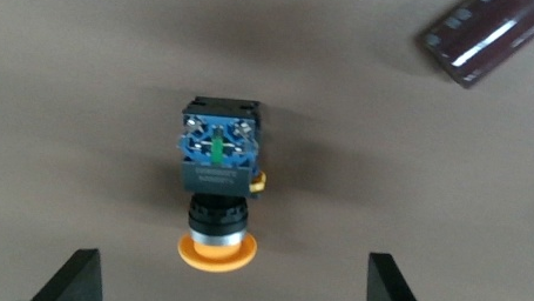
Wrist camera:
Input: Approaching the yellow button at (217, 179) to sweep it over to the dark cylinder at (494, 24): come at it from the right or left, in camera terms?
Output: left
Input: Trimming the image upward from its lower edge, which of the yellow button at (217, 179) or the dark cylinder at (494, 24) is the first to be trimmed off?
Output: the yellow button
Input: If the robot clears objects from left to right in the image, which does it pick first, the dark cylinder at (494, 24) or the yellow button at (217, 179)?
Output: the yellow button
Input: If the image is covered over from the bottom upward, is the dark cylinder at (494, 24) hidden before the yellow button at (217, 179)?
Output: no
